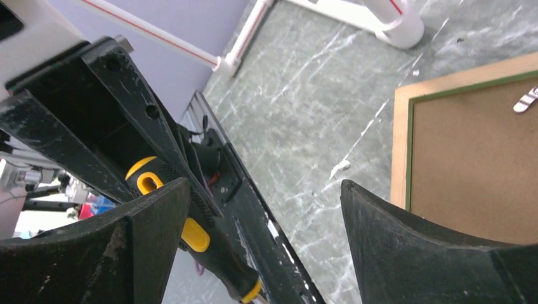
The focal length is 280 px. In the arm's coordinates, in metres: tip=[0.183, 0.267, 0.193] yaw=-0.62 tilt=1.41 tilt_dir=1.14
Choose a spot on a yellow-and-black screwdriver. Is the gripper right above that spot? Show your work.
Yellow-and-black screwdriver: pixel (150, 173)
Spot straight below the gripper: (412, 226)
Offset right in the image ≈ -0.041 m
Offset up in the image ≈ 0.006 m
Image right, in the arm's axes = (cos(yaw), sin(yaw)) = (cos(-0.62), sin(-0.62)) = (0.814, -0.581)
Image up, in the arm's axes = (-sin(yaw), cos(yaw)) = (0.581, 0.814)
Move = offset right × image right + offset up × image up = -0.041 × (0.814, -0.581) + 0.006 × (0.581, 0.814) = (-0.030, 0.029) m
Goal = tip + move = (0.183, 0.267) + (-0.030, 0.029) = (0.153, 0.296) m
Distance to move = √((-0.030)² + 0.029²) = 0.042 m
Lined up (within 0.02 m)? 0.042 ≥ 0.02, so no
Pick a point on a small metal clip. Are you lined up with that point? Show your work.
Small metal clip: pixel (523, 102)
Spot straight below the gripper: (412, 226)
Offset right in the image ≈ 0.108 m
Offset up in the image ≈ 0.074 m
Image right, in the arm's axes = (cos(yaw), sin(yaw)) = (cos(-0.62), sin(-0.62)) = (0.814, -0.581)
Image up, in the arm's axes = (-sin(yaw), cos(yaw)) = (0.581, 0.814)
Move = offset right × image right + offset up × image up = 0.108 × (0.814, -0.581) + 0.074 × (0.581, 0.814) = (0.131, -0.003) m
Goal = tip + move = (0.183, 0.267) + (0.131, -0.003) = (0.314, 0.264) m
Distance to move = √(0.131² + (-0.003)²) = 0.131 m
Lined up (within 0.02 m)? 0.131 ≥ 0.02, so no
